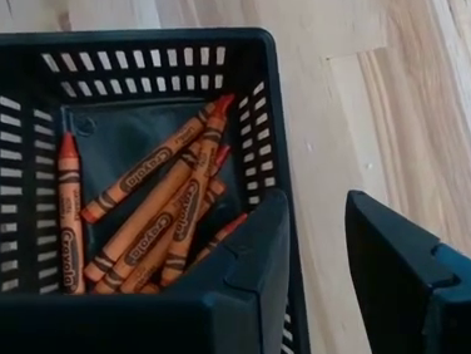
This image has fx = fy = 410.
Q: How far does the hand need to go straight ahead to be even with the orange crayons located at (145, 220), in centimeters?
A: 6.9 centimeters
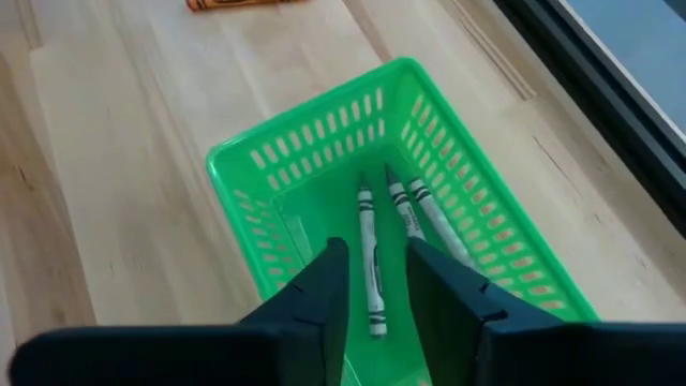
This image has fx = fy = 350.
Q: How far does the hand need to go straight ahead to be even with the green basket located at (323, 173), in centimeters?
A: 10.5 centimeters
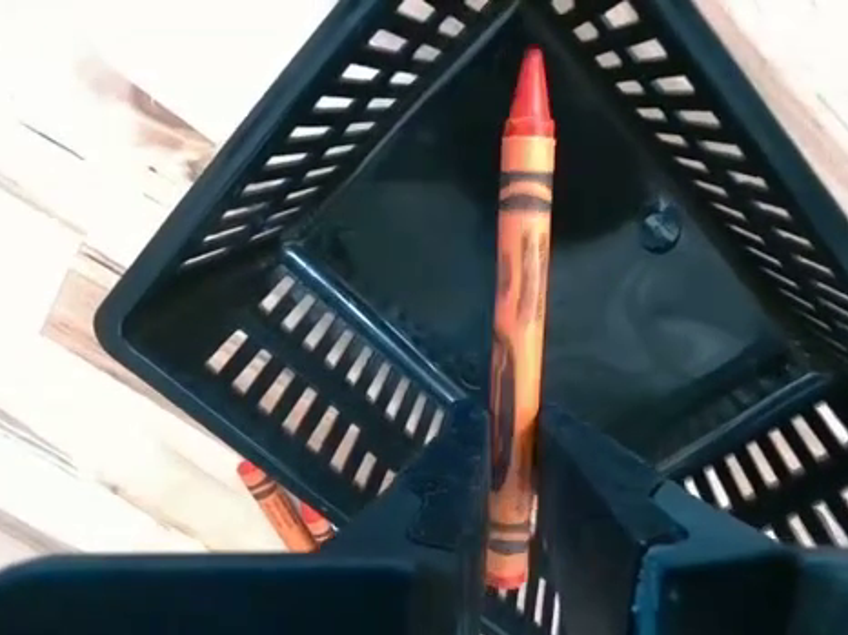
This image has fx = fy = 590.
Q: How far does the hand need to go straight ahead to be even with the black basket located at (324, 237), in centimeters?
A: 5.7 centimeters
